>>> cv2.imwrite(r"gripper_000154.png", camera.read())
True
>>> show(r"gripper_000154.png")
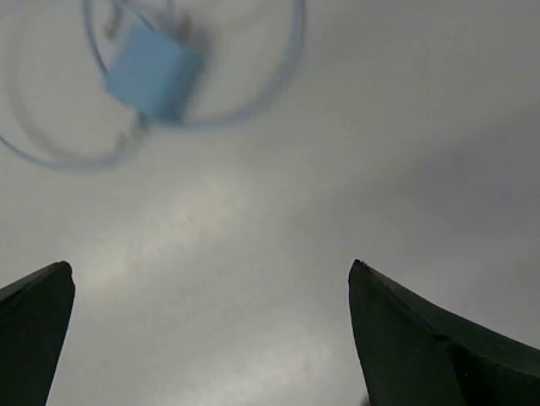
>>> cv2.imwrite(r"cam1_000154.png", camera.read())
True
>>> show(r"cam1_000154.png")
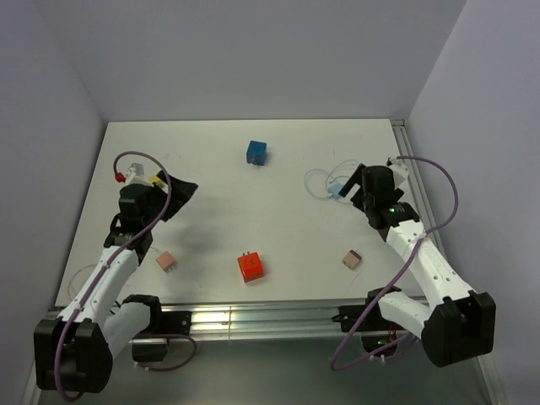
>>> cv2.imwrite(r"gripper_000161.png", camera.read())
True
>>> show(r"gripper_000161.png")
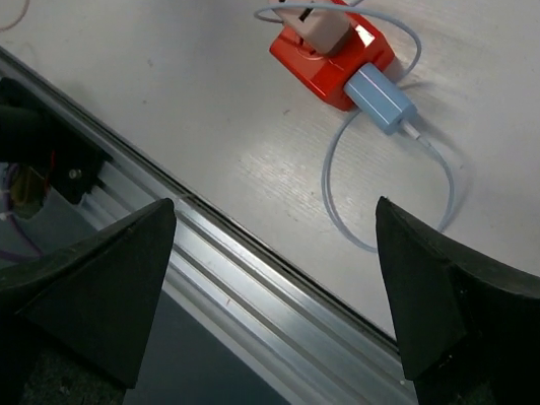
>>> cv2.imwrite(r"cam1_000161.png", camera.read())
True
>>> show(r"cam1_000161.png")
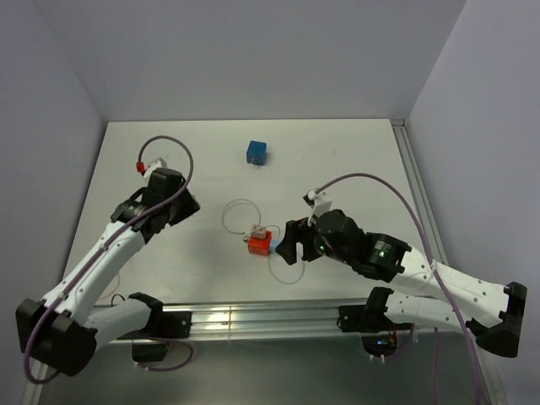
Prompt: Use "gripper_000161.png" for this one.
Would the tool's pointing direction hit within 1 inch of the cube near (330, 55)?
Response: No

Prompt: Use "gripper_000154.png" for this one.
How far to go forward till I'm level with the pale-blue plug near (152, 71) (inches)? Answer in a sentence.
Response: Looking down the gripper's axis, the fingertips are behind the pale-blue plug near (152, 71) by 6.3 inches.

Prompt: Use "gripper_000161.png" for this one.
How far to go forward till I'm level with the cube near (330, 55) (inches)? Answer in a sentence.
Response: The along-axis distance from the fingertips to the cube near (330, 55) works out to 5.6 inches.

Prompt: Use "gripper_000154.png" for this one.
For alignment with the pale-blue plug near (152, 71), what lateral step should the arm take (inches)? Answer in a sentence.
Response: The TCP must translate sideways to align with the pale-blue plug near (152, 71), by 1.5 inches left.

